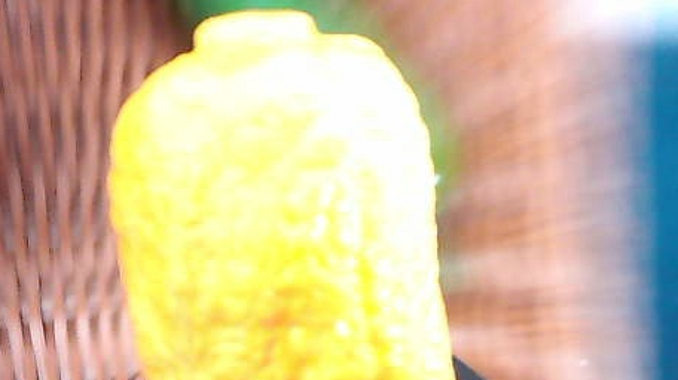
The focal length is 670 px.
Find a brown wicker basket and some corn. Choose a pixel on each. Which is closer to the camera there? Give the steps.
Brown wicker basket: at (11, 354), depth ≈ 17.5 cm
Corn: at (271, 183), depth ≈ 8.2 cm
Depths: 8.2 < 17.5
Closer to the camera: corn
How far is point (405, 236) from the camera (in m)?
0.087
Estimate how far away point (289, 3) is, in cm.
16.3
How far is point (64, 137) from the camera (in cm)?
17.7
